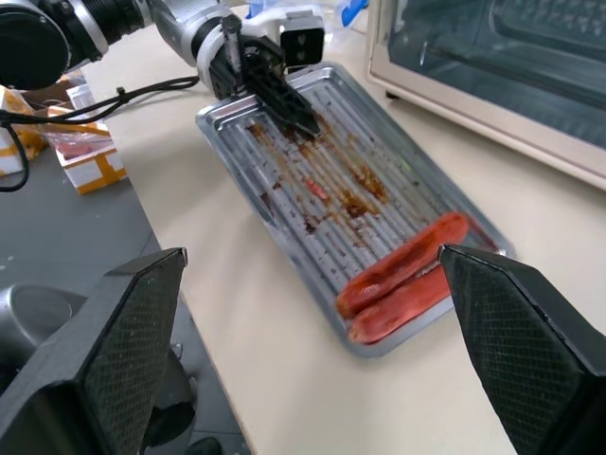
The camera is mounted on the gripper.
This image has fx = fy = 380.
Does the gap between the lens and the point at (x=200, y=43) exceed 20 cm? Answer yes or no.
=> yes
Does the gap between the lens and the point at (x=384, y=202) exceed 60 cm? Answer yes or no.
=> no
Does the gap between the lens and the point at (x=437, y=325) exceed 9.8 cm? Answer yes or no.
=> yes
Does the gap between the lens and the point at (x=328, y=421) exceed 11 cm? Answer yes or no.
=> yes
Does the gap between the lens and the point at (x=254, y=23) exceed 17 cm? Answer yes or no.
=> yes
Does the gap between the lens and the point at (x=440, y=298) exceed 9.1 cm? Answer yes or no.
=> yes
